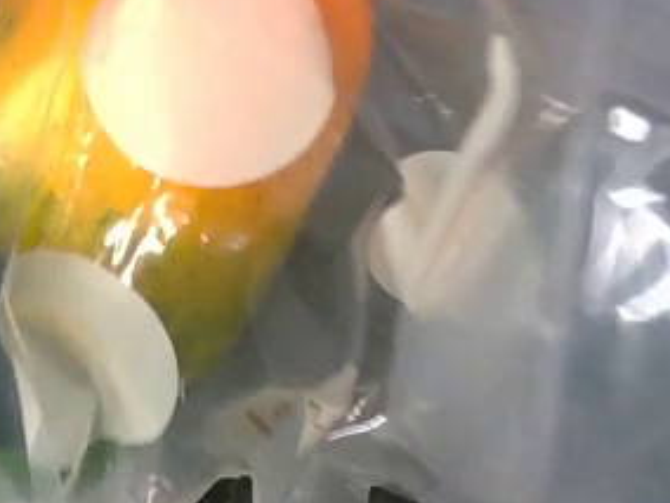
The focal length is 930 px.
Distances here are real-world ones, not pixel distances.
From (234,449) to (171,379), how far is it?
45 millimetres

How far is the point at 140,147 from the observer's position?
0.114 metres

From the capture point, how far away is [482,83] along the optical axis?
153mm

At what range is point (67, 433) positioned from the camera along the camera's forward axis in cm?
11.8

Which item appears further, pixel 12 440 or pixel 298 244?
pixel 298 244

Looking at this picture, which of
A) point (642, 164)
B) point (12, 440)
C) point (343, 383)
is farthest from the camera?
point (343, 383)

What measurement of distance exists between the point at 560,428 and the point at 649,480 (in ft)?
0.051

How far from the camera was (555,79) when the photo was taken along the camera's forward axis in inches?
5.80

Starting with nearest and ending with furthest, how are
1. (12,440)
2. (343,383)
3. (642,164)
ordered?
(12,440) → (642,164) → (343,383)

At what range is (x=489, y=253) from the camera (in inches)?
5.98

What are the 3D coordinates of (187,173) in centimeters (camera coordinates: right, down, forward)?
(-1.8, -0.9, 11.5)

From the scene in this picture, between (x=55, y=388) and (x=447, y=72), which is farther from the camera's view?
(x=447, y=72)

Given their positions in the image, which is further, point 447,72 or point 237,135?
point 447,72

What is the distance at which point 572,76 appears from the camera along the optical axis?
0.146 metres

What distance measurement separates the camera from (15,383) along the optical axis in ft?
0.369

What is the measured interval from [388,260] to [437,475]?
0.038m

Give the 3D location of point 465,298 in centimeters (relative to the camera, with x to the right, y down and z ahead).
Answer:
(2.2, 0.8, 15.4)

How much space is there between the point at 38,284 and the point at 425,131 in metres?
0.070

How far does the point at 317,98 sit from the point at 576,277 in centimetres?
5.4

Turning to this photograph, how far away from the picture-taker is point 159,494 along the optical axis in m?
0.155

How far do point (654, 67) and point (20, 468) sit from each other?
0.345 ft

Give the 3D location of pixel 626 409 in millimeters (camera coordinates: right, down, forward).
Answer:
(45, 24, 141)

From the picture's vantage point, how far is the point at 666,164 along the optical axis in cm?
13.9
